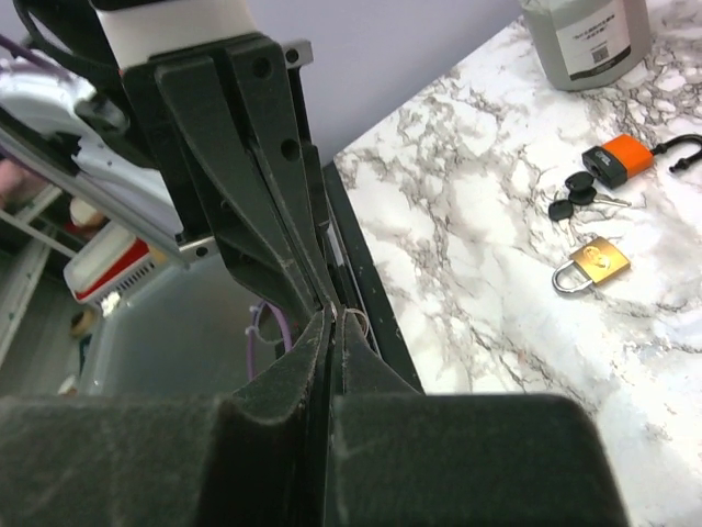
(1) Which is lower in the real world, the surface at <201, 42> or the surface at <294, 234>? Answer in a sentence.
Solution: The surface at <294, 234> is lower.
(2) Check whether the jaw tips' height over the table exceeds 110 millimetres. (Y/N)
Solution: Y
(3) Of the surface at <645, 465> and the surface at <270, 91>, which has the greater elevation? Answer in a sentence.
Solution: The surface at <270, 91> is higher.
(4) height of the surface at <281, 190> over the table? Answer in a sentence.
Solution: It's 275 millimetres up.
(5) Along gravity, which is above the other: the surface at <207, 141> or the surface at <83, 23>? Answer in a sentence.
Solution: The surface at <83, 23> is higher.
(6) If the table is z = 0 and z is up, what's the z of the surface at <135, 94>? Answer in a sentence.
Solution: It's 330 millimetres up.
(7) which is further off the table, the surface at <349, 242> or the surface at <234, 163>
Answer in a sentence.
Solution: The surface at <234, 163> is higher.
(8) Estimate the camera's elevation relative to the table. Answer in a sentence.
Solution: It's 355 millimetres up.
